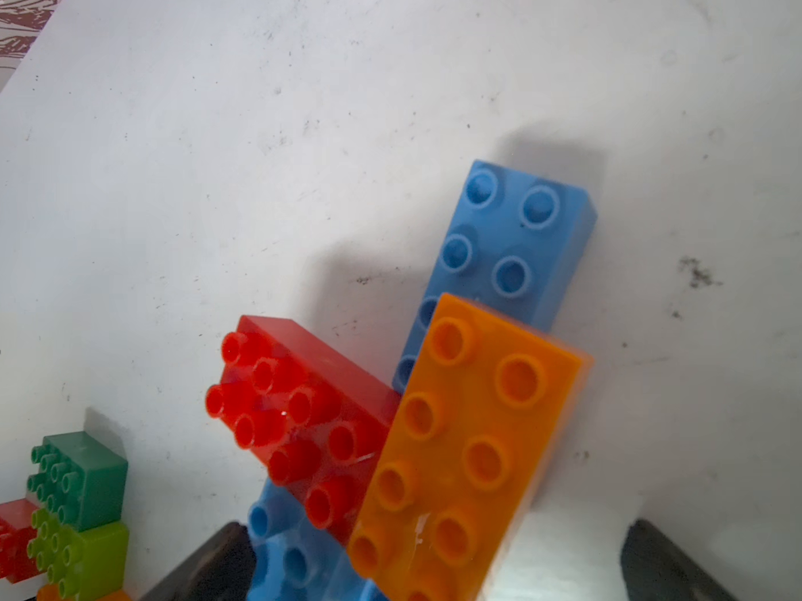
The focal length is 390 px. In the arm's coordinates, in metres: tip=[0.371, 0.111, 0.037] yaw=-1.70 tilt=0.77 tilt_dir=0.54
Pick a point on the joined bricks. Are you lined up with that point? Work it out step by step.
Joined bricks: pixel (461, 459)
Where the gripper would land if lowered vertically: (439, 542)
Gap right in the image ≈ 0.013 m
Gap up in the image ≈ 0.022 m
Image right, in the arm's axes = (cos(yaw), sin(yaw)) = (cos(-1.70), sin(-1.70)) = (-0.129, -0.992)
Image up, in the arm's axes = (-sin(yaw), cos(yaw)) = (0.992, -0.129)
Move = gap right × image right + gap up × image up = 0.013 × (-0.129, -0.992) + 0.022 × (0.992, -0.129) = (0.020, -0.016) m
Goal = tip + move = (0.371, 0.111) + (0.020, -0.016) = (0.391, 0.095) m
Distance to move = √(0.020² + (-0.016)²) = 0.026 m
Lined up (within 0.02 m)? 0.026 ≥ 0.02, so no
